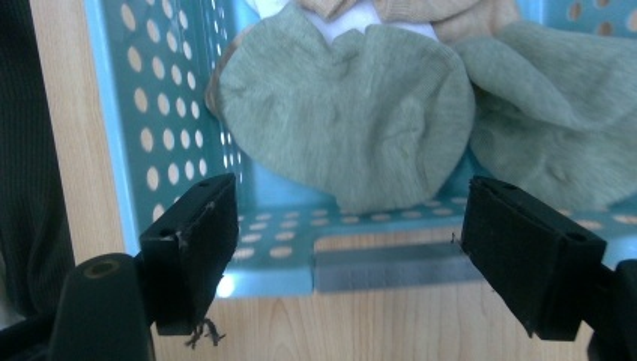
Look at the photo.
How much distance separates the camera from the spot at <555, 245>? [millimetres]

~64 mm

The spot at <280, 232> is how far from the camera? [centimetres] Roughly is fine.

~15 cm

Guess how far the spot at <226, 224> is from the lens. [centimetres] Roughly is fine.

~9 cm

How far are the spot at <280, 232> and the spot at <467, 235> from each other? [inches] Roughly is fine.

~3 in

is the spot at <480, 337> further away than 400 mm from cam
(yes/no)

no

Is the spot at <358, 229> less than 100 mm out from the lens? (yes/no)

no

